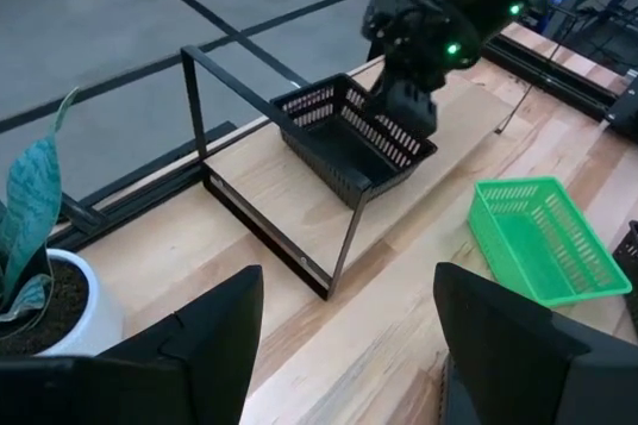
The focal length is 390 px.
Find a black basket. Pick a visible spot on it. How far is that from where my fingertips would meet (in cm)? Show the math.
Where the fingertips would meet: pixel (348, 282), depth ~ 11.0 cm
Black basket: pixel (358, 144), depth ~ 47.8 cm
Ahead = object depth - fingertip depth = 47.8 - 11.0 = 36.8 cm
Right of the fingertips ~ 4.7 cm
Down from the fingertips ~ -10.6 cm
Total distance = sqrt(ahead**2 + right**2 + down**2) = sqrt(36.8**2 + 4.7**2 + (-10.6)**2) = 38.6 cm
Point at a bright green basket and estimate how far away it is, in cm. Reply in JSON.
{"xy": [549, 257], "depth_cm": 46.6}
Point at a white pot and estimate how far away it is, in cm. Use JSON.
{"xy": [93, 335], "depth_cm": 29.8}
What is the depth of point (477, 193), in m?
0.440
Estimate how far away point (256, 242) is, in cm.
43.0
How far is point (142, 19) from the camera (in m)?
2.203
